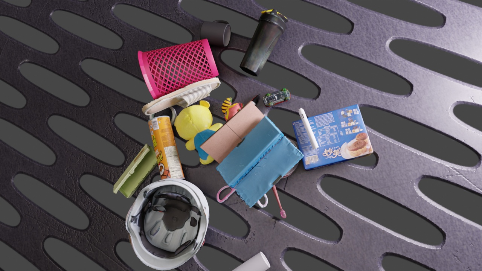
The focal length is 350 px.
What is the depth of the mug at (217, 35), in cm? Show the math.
Edges: (199, 33), (230, 33)
True size parallel to the image plane ≈ 10.9 cm
Size in pixels = 230 - 199 = 31 px
Depth = focal length × true size / size in pixels = 350 × 10.9 / 31 = 123.1 cm
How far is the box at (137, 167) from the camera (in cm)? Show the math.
Edges: (151, 147), (115, 193)
True size parallel to the image plane ≈ 20.2 cm
Size in pixels = √((151 - 115)² + (193 - 147)²) = 58 px
Depth = focal length × true size / size in pixels = 350 × 20.2 / 58 = 121.9 cm
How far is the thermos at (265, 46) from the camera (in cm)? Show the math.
Edges: (276, 10), (250, 74)
True size parallel to the image plane ≈ 23.3 cm
Size in pixels = √((276 - 250)² + (74 - 10)²) = 69 px
Depth = focal length × true size / size in pixels = 350 × 23.3 / 69 = 118.2 cm
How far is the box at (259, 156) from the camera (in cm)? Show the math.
Edges: (228, 185), (282, 132)
True size parallel to the image plane ≈ 22.7 cm
Size in pixels = √((282 - 228)² + (185 - 132)²) = 76 px
Depth = focal length × true size / size in pixels = 350 × 22.7 / 76 = 104.5 cm
